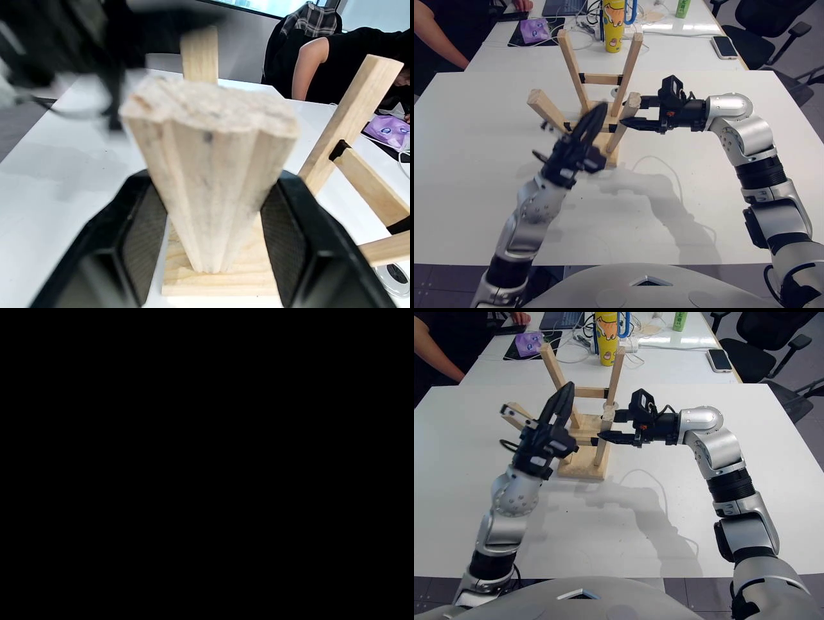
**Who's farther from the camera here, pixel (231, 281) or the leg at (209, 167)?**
pixel (231, 281)

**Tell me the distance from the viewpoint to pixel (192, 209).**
8.1 centimeters

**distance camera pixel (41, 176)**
27.4 centimeters

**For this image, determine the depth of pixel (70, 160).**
30.4 centimeters

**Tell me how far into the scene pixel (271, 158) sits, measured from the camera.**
6.2 centimeters

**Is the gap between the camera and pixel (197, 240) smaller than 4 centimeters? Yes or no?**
no

